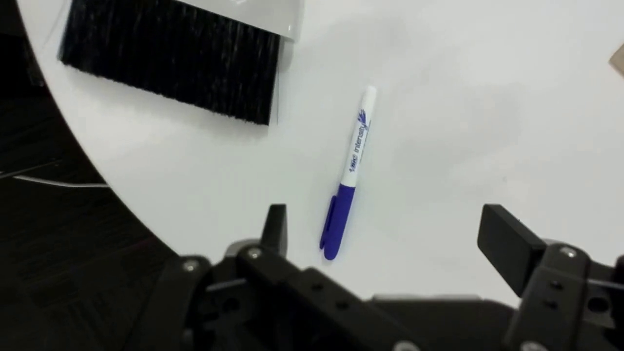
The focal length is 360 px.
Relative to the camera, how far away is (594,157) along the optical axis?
10.89 inches

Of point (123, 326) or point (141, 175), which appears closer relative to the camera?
point (141, 175)

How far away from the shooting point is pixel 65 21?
0.794 ft

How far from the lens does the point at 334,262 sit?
0.938 ft

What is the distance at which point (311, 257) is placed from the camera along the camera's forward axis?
284mm

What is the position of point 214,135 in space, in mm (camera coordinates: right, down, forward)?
(-74, -30, 261)

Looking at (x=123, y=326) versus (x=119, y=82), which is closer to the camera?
(x=119, y=82)

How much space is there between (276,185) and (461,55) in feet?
0.536

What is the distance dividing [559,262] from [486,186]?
0.596 feet

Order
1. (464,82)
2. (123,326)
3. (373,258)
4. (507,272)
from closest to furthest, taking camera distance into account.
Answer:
(507,272) → (464,82) → (373,258) → (123,326)

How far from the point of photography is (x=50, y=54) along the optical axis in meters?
0.246

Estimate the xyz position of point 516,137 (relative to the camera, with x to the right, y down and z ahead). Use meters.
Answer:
(0.152, -0.030, 0.271)

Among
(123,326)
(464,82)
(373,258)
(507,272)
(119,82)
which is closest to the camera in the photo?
(507,272)

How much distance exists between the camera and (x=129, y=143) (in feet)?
0.853

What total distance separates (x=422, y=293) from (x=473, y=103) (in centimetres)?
15.7

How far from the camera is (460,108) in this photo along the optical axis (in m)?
0.264

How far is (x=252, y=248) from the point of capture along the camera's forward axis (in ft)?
0.381

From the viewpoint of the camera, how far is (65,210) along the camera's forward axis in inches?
39.81

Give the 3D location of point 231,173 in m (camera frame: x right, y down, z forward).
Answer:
(-0.063, -0.003, 0.268)

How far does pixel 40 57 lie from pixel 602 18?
0.391 metres

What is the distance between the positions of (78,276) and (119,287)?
11.8cm

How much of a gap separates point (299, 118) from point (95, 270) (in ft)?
3.504

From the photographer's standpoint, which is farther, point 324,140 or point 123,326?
point 123,326
